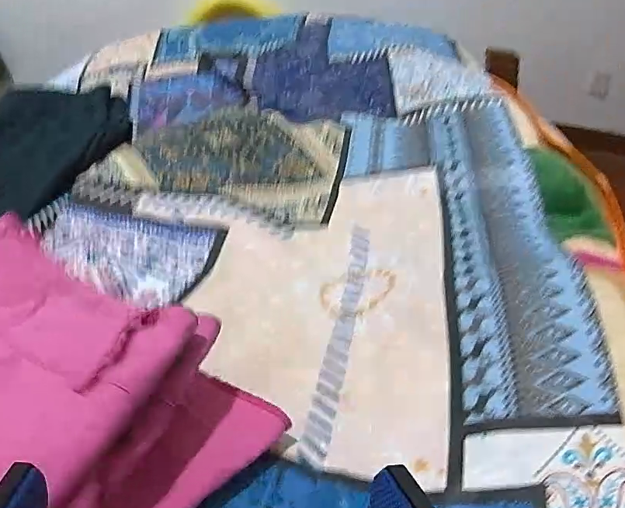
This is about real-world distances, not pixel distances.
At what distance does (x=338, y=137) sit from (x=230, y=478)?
1.287 ft

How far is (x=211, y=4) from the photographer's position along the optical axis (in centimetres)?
135.1

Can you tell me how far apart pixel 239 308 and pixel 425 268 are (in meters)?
0.12

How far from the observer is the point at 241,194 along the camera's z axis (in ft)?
1.28

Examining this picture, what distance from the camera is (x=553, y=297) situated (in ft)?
0.79

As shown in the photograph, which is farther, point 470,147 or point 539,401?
point 470,147

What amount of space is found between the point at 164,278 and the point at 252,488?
18.1cm

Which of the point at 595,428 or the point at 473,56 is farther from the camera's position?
the point at 473,56

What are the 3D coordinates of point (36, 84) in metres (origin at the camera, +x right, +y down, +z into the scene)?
(-0.968, -0.685, 1.503)

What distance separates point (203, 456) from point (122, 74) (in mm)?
708

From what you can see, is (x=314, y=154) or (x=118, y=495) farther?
(x=314, y=154)

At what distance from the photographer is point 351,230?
36.8cm

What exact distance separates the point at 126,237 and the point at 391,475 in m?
0.30

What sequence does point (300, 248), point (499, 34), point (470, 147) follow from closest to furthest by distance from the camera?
1. point (300, 248)
2. point (470, 147)
3. point (499, 34)

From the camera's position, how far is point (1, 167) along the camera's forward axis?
47.0cm

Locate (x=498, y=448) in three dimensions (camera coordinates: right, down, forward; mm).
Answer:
(85, 78, 186)

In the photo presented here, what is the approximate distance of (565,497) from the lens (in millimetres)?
158

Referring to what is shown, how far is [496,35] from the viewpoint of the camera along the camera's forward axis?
138.4 cm

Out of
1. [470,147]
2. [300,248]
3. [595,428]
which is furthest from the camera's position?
[470,147]

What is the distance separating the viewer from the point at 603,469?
0.16m

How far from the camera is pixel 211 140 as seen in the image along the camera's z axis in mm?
441

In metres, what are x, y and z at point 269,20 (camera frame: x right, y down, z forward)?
(-0.054, -0.420, 0.789)

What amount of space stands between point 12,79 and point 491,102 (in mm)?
1701
